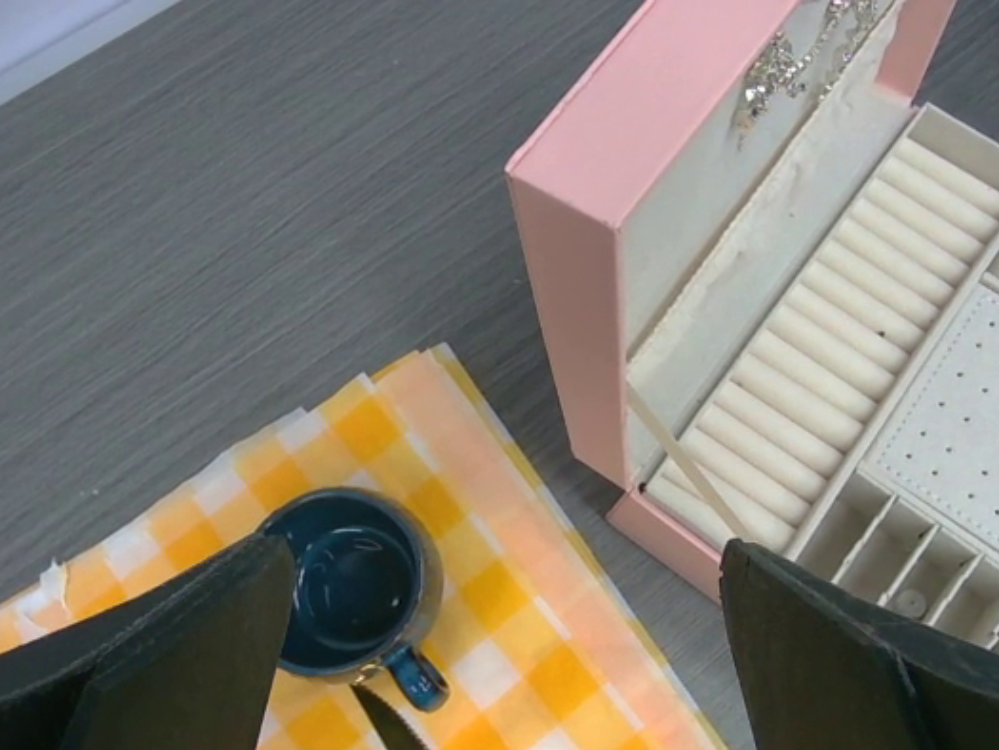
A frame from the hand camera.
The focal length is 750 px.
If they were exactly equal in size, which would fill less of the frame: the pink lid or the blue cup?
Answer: The blue cup.
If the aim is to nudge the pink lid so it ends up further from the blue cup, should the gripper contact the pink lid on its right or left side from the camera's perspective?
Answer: Left.
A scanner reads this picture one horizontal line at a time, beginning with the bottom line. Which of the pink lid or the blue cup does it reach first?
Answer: The blue cup.
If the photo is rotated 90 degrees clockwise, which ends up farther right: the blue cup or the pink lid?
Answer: The pink lid.
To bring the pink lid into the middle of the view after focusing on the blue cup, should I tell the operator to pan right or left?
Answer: Right.
